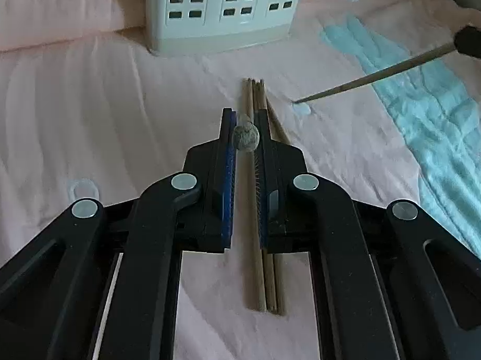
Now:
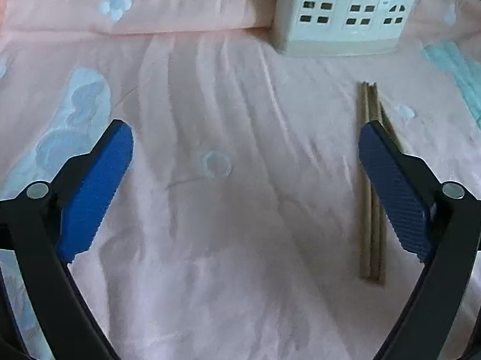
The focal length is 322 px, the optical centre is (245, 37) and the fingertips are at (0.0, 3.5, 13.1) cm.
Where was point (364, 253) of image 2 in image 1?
[256, 280]
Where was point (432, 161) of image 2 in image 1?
[335, 163]
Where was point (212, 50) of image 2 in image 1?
[80, 60]
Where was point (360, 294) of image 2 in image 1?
[260, 326]
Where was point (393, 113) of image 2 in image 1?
[284, 111]
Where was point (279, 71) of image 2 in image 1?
[151, 76]
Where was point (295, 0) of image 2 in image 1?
out of view
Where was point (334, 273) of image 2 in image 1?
[225, 305]
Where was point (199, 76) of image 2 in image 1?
[65, 92]
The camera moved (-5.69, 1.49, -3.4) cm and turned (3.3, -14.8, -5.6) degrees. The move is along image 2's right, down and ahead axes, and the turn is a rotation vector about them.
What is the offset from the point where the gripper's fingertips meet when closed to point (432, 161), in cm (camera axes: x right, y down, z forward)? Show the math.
Match in image 1: (335, 163)
Lens distortion: too large to triangulate
Depth ~ 27.3 cm
Right of the camera ~ 19.4 cm
Down from the camera ~ 12.7 cm
From the fingertips = (right, down, depth) - fingertips = (19.4, 12.7, 27.3) - (0.0, 3.5, 13.1) = (19.4, 9.2, 14.2) cm
Is that point where the fingertips would close? no
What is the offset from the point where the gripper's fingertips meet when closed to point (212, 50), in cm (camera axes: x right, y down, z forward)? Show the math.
Match in image 1: (80, 60)
Lens distortion: too large to triangulate
Depth ~ 39.4 cm
Right of the camera = (x - centre x) * depth / focal length = (212 - 245) * 39.4 / 322 = -4.0 cm
Down from the camera = (y - centre y) * depth / focal length = (50 - 37) * 39.4 / 322 = 1.6 cm
From the fingertips = (right, down, depth) - fingertips = (-4.0, 1.6, 39.4) - (0.0, 3.5, 13.1) = (-4.0, -1.9, 26.3) cm
Is that point where the fingertips would close? no
